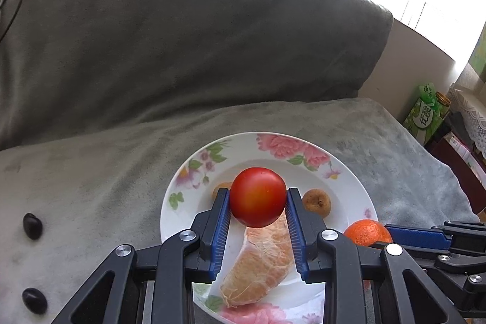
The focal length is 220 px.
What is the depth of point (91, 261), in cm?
11.5
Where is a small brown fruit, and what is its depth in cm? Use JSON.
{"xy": [316, 202], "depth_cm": 17.7}
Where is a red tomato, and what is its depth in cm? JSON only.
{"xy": [257, 197], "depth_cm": 10.5}
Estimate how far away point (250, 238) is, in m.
0.137
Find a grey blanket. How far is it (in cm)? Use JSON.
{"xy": [86, 186], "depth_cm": 15.8}
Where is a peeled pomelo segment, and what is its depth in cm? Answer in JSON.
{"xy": [259, 267], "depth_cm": 12.1}
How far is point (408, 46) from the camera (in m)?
0.407
